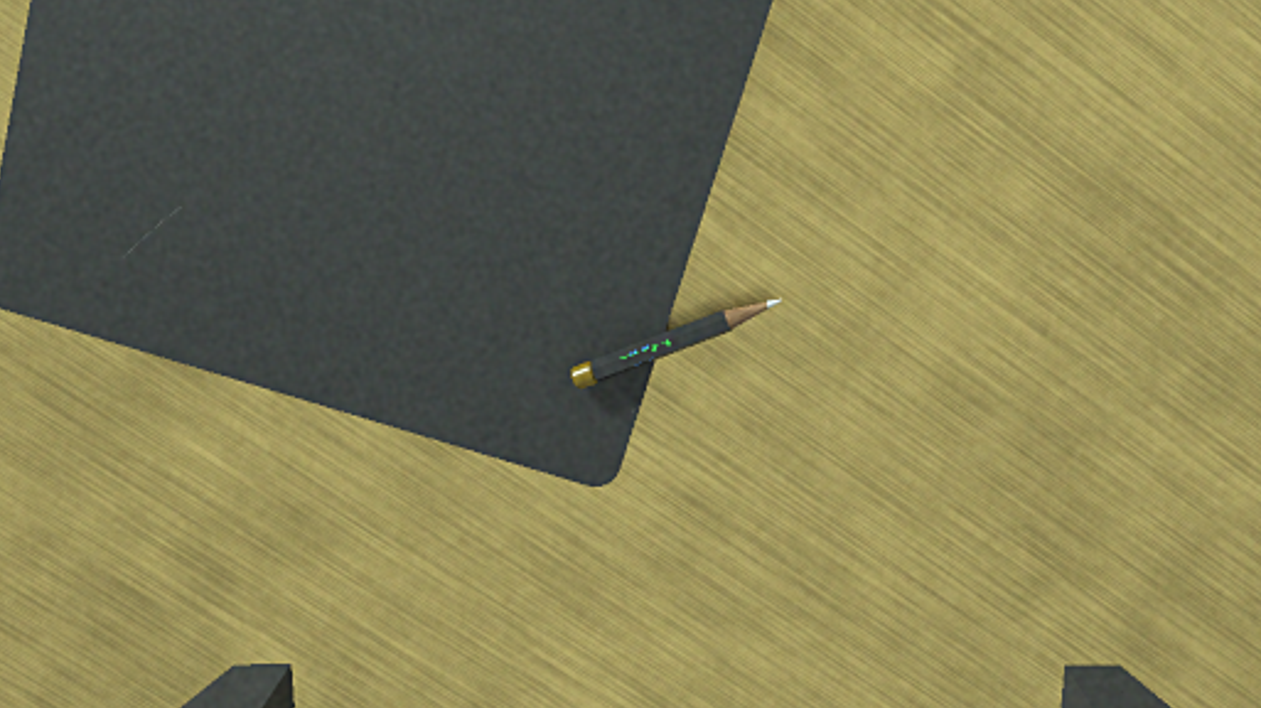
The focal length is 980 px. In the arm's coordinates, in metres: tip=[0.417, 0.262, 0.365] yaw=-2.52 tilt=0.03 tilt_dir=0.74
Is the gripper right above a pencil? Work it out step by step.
Pencil: at (664, 345)
Where the gripper would land: (703, 172)
Gap right in the image ≈ -0.015 m
Gap up in the image ≈ -0.071 m
Image right, in the arm's axes = (cos(yaw), sin(yaw)) = (cos(-2.52), sin(-2.52)) = (-0.813, -0.582)
Image up, in the arm's axes = (-sin(yaw), cos(yaw)) = (0.582, -0.813)
Move = gap right * image right + gap up * image up = -0.015 * (-0.813, -0.582) + (-0.071) * (0.582, -0.813) = (-0.029, 0.066) m
New position = tip + move = (0.417, 0.262) + (-0.029, 0.066) = (0.388, 0.328) m
Length of the move = sqrt((-0.029)^2 + 0.066^2) = 0.072 m
Lined up (within 0.02 m)? 0.072 >= 0.02, so no
